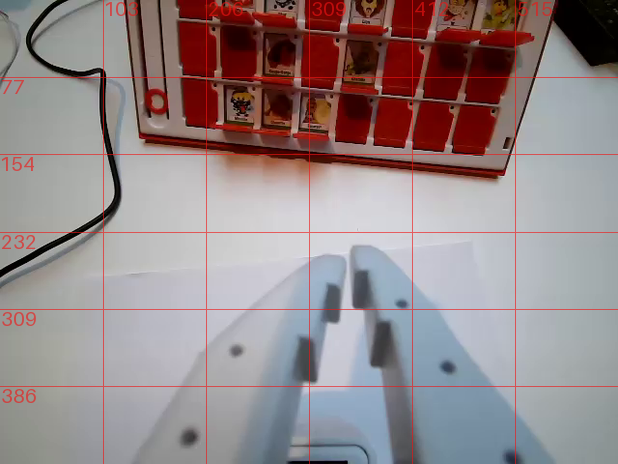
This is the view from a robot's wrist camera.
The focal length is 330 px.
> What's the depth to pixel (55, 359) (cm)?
approximately 22.3 cm
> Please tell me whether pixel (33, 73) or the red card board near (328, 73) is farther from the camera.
pixel (33, 73)
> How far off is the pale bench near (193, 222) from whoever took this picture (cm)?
approximately 26.7 cm
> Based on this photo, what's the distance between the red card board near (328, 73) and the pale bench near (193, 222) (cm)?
approximately 15.7 cm
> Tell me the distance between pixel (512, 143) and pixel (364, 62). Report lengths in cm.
approximately 13.3 cm
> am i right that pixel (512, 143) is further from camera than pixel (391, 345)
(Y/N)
Y
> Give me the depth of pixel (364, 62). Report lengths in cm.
approximately 25.0 cm
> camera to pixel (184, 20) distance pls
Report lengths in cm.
approximately 24.8 cm
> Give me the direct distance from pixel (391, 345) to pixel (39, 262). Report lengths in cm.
approximately 28.6 cm
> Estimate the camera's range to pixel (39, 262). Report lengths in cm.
approximately 25.1 cm
